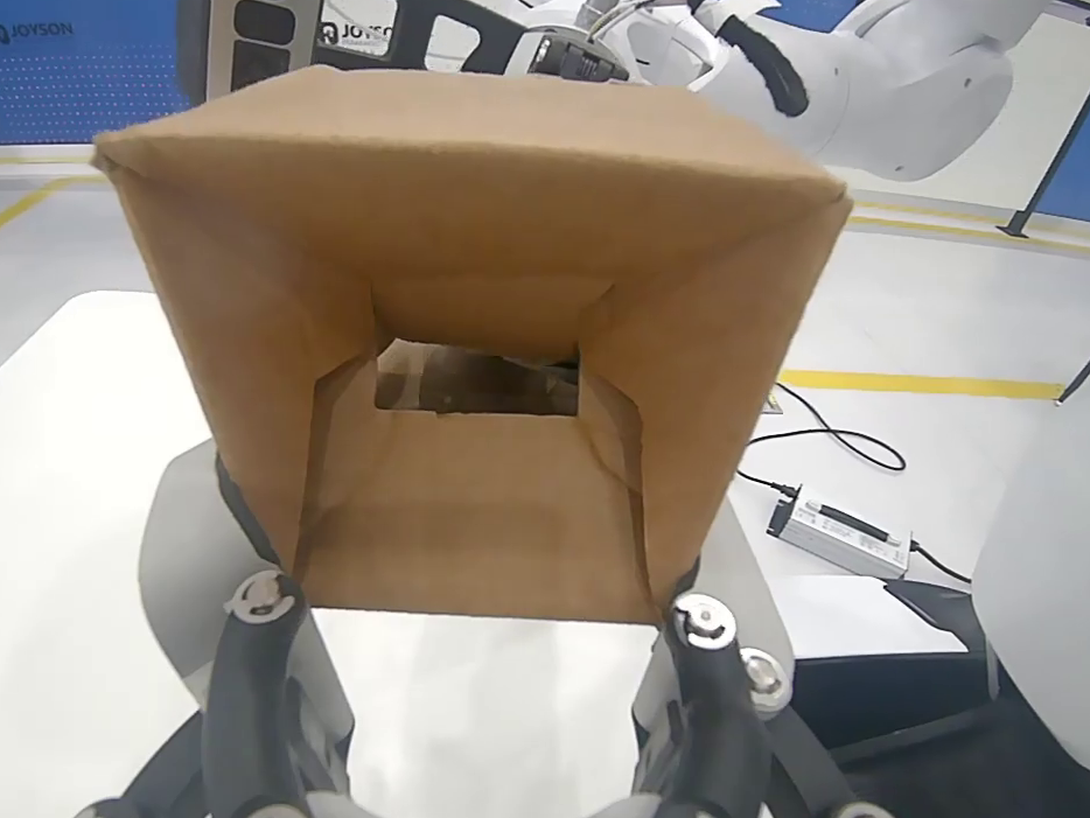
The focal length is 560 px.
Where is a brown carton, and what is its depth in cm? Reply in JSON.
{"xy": [312, 217], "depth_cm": 7.0}
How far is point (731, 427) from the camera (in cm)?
8.3
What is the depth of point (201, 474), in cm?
10.3
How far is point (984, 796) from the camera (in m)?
0.52
